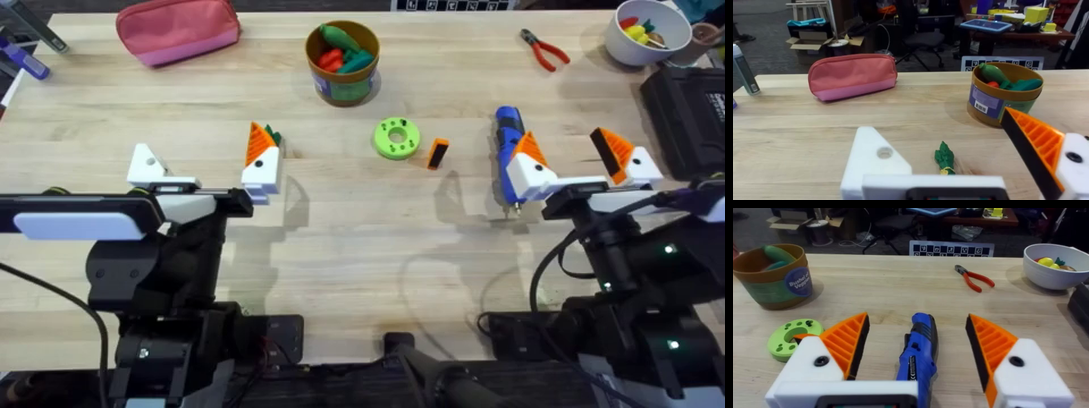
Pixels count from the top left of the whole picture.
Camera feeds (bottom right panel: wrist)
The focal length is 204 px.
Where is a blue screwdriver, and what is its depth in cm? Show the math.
Position in the image: (918, 353)
Edges: (899, 357), (935, 362)
Size in the image = √((935 - 899)² + (362 - 357)²) = 36 px
Actual size ≈ 5.4 cm
Depth = focal length × actual size / size in the image = 204 × 5.4 / 36 = 30.6 cm
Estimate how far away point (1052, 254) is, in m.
0.528
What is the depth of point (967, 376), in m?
0.316
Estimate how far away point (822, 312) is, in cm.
43.4
